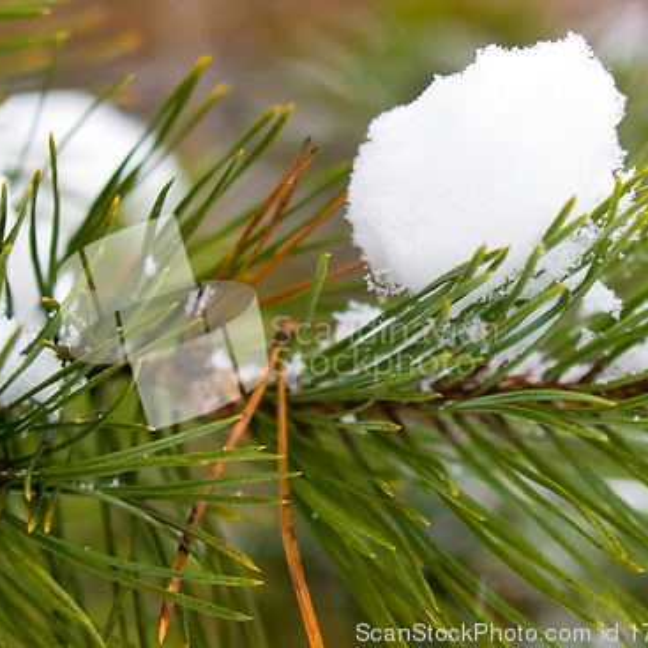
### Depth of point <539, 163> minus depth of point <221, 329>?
-4.8 centimetres

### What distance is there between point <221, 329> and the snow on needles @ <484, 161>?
7.1 centimetres

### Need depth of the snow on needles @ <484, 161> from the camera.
24.6 centimetres

